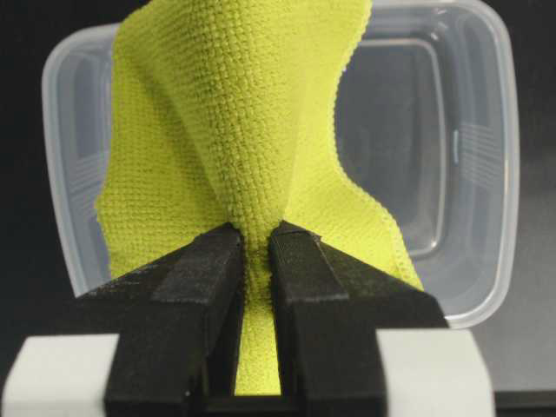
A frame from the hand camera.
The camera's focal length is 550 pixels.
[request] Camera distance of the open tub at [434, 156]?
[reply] Approximately 29.8 centimeters.
